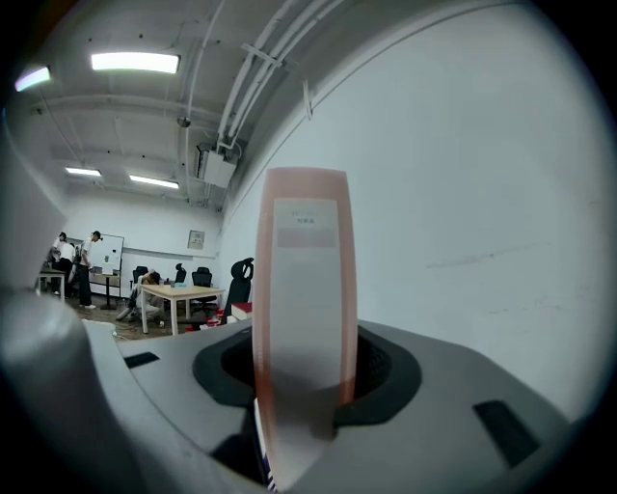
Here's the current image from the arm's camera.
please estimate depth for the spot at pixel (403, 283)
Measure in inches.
13.3 in
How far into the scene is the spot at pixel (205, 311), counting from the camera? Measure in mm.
3060 mm
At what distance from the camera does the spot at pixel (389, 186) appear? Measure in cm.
39.3 cm
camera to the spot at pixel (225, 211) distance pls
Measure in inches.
156.2 in
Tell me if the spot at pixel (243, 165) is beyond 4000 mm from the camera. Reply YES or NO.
NO
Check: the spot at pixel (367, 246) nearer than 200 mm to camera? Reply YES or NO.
NO
